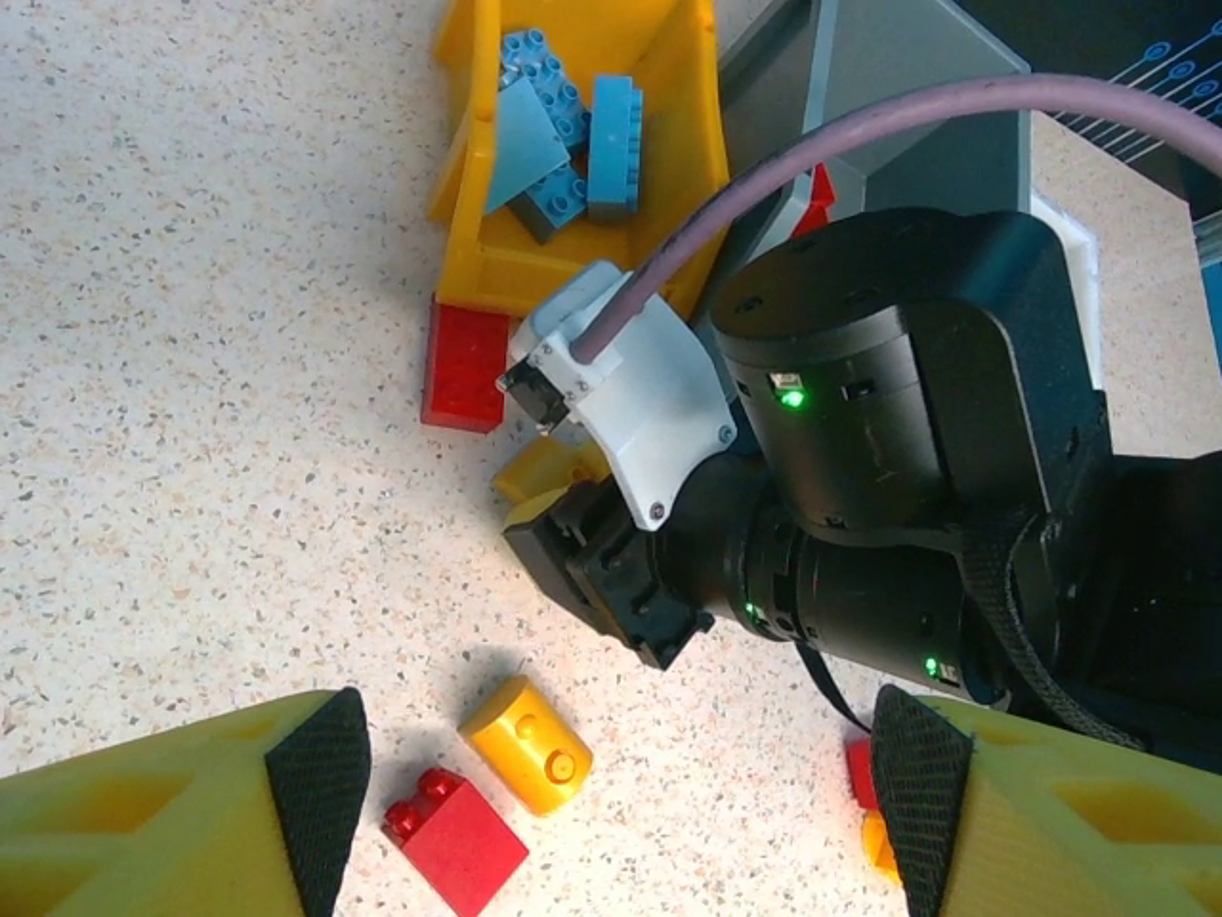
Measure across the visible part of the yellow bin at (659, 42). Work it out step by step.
Physical span ≈ 12.4 cm
Edge pixels: (447, 158), (724, 158)
Apparent span = 724 − 447 = 277 px
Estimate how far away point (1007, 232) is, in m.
0.144
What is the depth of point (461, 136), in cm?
29.8
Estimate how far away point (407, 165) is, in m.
0.350
